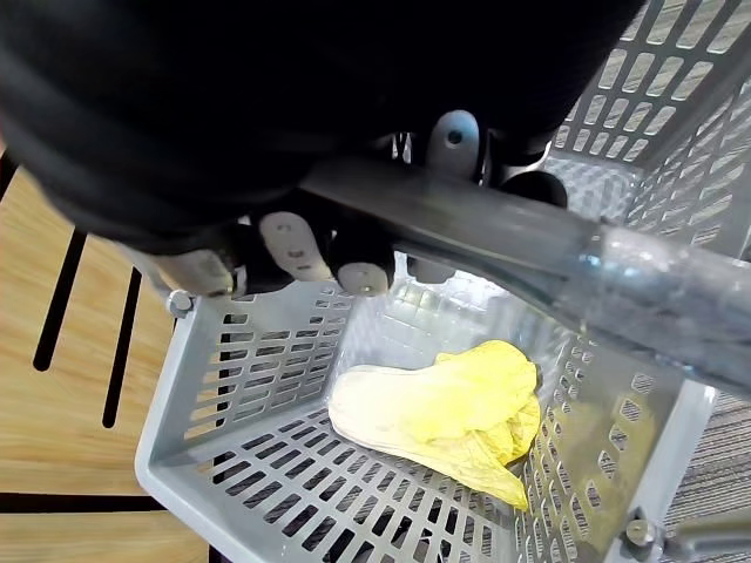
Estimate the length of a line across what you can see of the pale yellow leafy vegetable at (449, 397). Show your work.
Actual size ≈ 11.1 cm
Opposite edges: (423, 463), (470, 349)
Apparent size = √((470 - 423)² + (463 - 349)²) = 123 px
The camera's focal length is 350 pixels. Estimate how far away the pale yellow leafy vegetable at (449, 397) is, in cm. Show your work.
Distance = focal length × actual size / apparent size = 350 × 11.1 / 123 = 31.6 cm
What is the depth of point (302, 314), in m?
0.311
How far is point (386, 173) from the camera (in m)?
0.071
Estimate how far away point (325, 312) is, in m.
0.344
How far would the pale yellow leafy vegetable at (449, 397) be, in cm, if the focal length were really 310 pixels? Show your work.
Distance = focal length × actual size / apparent size = 310 × 11.1 / 123 = 28.0 cm
